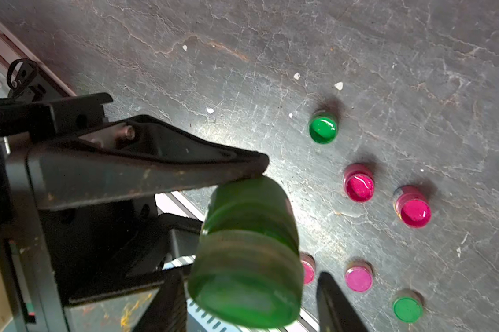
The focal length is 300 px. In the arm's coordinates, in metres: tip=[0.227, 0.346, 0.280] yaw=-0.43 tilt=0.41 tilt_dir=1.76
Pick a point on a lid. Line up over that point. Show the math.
Lid: pixel (246, 277)
Spot straight below the gripper: (254, 292)
Error right in the image: about 0.001 m
Error up in the image: about 0.012 m
Image right, in the arm's axes = (cos(yaw), sin(yaw)) = (cos(-0.43), sin(-0.43)) = (0.909, -0.417)
Image up, in the arm's axes = (-sin(yaw), cos(yaw)) = (0.417, 0.909)
Move = error right * image right + error up * image up = 0.001 * (0.909, -0.417) + 0.012 * (0.417, 0.909) = (0.006, 0.010) m
Goal = tip + move = (0.227, 0.346) + (0.006, 0.010) = (0.233, 0.356) m
Distance to move = sqrt(0.006^2 + 0.010^2) = 0.012 m
Lined up already (within 0.02 m)? 0.012 < 0.02, so yes
